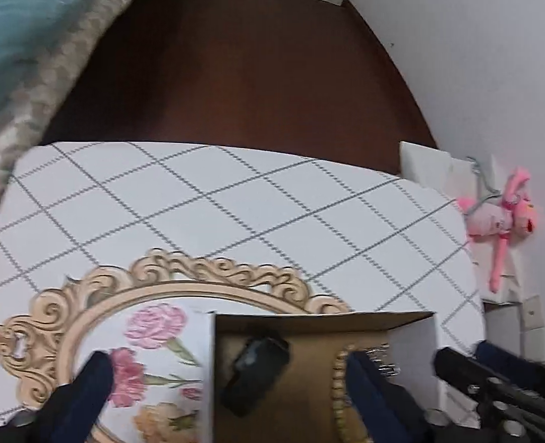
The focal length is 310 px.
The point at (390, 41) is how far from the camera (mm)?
1300 mm or so.
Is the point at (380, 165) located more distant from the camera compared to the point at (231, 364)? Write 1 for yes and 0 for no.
1
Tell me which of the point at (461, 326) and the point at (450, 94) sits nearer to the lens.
Should be the point at (461, 326).
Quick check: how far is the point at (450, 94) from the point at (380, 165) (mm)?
It comes to 413 mm.
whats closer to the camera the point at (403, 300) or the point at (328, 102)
The point at (403, 300), it seems.
